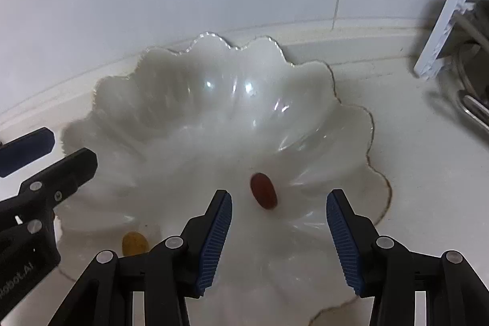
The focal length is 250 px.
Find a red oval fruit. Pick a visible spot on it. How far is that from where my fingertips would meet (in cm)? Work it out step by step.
Where the fingertips would meet: at (281, 196), depth ≈ 12.9 cm
Red oval fruit: at (263, 191), depth ≈ 20.8 cm
Ahead = object depth - fingertip depth = 20.8 - 12.9 = 7.9 cm
Right of the fingertips ≈ -1.5 cm
Down from the fingertips ≈ 1.8 cm
Distance = √(ahead² + right² + down²) = √(7.9² + (-1.5)² + 1.8²) = 8.2 cm
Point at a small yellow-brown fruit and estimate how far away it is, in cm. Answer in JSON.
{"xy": [134, 243], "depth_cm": 16.8}
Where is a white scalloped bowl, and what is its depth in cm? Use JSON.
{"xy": [202, 78], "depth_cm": 24.8}
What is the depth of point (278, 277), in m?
0.171
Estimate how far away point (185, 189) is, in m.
0.218
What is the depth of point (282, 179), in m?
0.221
